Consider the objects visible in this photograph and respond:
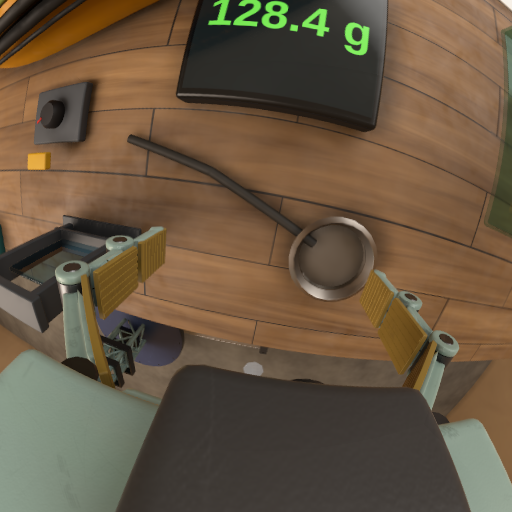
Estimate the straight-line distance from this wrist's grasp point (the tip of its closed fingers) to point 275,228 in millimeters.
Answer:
107

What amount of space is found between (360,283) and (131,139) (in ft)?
1.122

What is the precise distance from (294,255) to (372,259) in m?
0.098

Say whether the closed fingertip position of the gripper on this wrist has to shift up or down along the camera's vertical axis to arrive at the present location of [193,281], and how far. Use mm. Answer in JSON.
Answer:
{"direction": "down", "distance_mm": 27}

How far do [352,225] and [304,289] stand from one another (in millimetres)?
96

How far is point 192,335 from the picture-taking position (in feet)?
4.467

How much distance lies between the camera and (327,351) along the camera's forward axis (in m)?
0.368

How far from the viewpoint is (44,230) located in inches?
13.22

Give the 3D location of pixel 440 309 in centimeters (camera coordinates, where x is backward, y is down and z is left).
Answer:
(-32.4, 8.8, -30.3)

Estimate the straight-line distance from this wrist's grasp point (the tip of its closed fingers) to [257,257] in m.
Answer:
0.114

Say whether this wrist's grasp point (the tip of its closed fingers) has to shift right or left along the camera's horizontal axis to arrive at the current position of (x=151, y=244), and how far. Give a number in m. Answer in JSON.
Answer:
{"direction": "left", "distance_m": 0.087}

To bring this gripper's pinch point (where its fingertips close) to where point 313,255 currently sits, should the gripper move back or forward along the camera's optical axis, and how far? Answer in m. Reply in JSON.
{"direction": "forward", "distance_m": 0.101}

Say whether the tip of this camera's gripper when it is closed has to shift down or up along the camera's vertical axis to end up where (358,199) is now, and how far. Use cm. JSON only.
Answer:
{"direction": "up", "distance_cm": 7.7}

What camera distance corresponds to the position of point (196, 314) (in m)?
0.361

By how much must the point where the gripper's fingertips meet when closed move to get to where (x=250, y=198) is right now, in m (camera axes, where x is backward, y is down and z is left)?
(-0.073, -0.074, 0.015)

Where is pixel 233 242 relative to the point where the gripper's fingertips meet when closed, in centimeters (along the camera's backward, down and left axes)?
(-10.9, -2.5, 3.8)

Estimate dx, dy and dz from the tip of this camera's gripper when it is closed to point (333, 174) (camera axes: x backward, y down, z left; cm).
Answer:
(-6.6, -10.4, -8.2)

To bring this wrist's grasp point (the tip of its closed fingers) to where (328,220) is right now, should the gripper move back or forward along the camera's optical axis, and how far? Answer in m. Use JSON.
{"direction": "forward", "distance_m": 0.063}

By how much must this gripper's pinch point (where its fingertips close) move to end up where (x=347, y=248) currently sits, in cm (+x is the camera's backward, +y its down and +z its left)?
(-9.2, -1.8, -10.5)

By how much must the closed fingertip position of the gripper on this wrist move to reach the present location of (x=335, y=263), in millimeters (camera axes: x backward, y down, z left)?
(-101, 1, -92)
